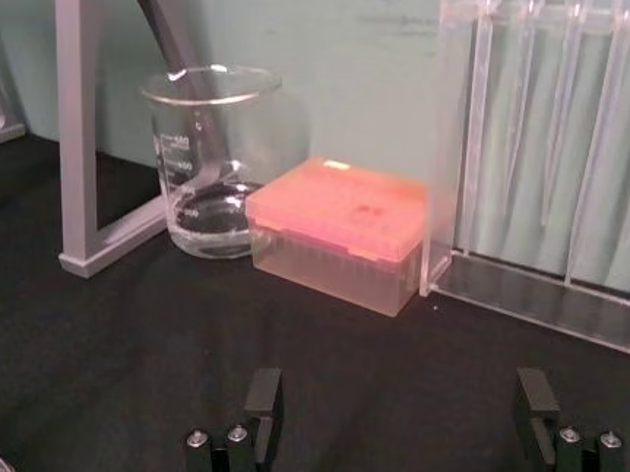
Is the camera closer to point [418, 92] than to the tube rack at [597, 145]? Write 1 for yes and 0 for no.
0
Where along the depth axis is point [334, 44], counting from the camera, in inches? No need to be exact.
16
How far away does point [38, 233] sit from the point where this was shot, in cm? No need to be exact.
46
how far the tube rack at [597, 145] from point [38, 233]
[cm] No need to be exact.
40
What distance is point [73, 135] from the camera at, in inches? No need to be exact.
15
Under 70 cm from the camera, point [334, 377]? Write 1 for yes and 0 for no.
1
